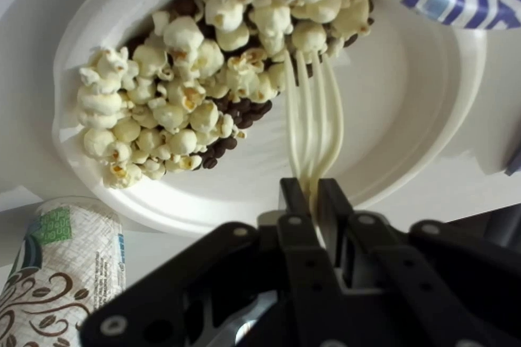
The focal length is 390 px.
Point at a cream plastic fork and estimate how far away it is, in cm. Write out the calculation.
Position in the image: (317, 125)
Edges: (287, 134), (343, 129)
Size in the image = √((343 - 287)² + (134 - 129)²) = 56 px
Real size ≈ 2.4 cm
Distance = focal length × real size / size in the image = 390 × 2.4 / 56 = 16.7 cm
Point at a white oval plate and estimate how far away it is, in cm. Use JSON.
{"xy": [460, 82], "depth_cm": 19.5}
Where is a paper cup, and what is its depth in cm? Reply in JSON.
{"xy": [53, 283], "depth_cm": 21.5}
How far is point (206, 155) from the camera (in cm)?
22.5
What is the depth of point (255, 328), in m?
0.087
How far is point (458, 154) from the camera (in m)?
0.281
